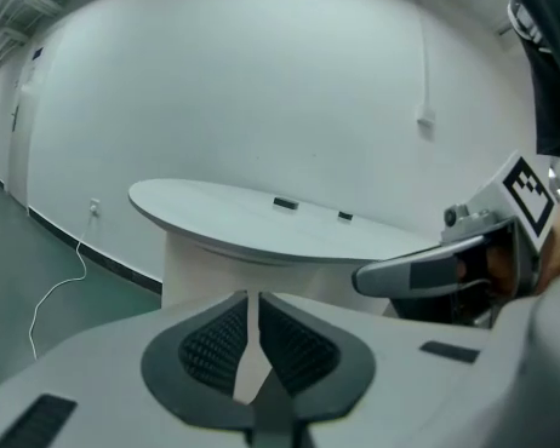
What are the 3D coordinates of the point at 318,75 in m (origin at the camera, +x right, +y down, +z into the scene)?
(0.201, -0.687, 0.698)

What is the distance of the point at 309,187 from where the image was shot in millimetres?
831

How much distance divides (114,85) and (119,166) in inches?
21.69

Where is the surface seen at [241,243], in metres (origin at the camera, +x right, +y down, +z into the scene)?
(-0.044, 0.024, 0.210)

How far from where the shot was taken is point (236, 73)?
0.689m

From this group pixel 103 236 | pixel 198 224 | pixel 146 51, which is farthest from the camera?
pixel 103 236

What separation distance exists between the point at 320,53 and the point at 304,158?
21.24 inches

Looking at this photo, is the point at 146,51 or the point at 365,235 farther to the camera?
the point at 146,51

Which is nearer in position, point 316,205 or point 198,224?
point 198,224

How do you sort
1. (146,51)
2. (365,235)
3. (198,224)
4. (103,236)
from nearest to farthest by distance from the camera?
(198,224), (365,235), (146,51), (103,236)

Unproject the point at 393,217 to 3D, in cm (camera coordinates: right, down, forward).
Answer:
(57.2, -2.3, 86.9)

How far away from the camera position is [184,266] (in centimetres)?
31.4

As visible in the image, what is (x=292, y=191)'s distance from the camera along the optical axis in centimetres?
83.6

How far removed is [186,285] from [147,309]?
2.905 feet

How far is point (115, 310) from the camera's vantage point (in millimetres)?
743

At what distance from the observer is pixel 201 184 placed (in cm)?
57.7

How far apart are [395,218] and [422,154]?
14.13 inches

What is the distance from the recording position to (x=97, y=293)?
766 millimetres

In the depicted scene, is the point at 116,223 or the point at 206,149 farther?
the point at 116,223

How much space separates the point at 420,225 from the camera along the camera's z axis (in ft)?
2.895

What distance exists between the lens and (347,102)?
2.402 ft

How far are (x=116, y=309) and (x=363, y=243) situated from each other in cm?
121.5

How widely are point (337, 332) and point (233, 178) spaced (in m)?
0.828
